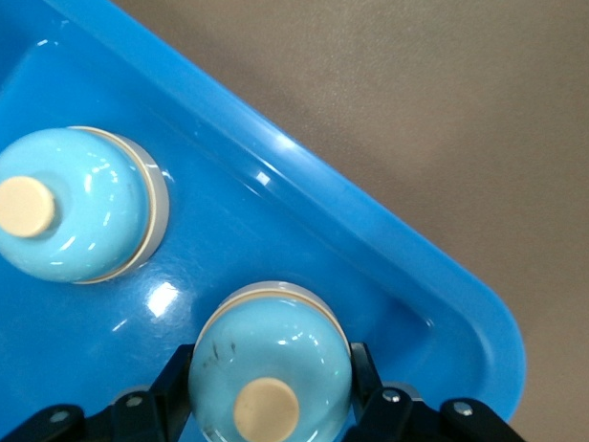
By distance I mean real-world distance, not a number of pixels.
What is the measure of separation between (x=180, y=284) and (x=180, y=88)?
83 millimetres

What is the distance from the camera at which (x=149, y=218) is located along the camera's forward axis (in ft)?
0.475

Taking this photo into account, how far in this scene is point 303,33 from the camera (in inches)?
6.19

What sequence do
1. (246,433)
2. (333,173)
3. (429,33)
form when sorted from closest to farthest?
(246,433)
(333,173)
(429,33)

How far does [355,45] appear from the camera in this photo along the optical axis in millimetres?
156

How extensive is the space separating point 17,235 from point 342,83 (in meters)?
0.133

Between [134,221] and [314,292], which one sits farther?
[314,292]

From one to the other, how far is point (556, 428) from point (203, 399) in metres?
0.156

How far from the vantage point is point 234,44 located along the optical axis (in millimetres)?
159

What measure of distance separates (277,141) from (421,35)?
8.1 cm

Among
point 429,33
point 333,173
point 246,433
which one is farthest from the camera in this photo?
point 429,33

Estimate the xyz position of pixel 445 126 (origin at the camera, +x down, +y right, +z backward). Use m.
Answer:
(-0.040, 0.064, -0.156)

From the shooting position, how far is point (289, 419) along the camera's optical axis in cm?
10.9

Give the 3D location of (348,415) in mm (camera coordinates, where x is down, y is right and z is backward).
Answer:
(67, 19, -126)

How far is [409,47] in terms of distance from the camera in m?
0.155

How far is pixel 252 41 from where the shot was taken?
15.9 centimetres

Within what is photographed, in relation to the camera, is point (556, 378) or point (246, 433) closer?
point (246, 433)

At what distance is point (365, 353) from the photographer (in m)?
0.142

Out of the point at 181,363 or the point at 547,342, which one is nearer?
the point at 181,363

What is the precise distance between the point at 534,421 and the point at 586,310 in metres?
0.054

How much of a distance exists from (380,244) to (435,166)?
0.171 ft

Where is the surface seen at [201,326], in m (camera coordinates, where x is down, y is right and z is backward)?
(0.047, -0.042, -0.165)

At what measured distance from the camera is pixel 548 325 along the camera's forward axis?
0.159 m
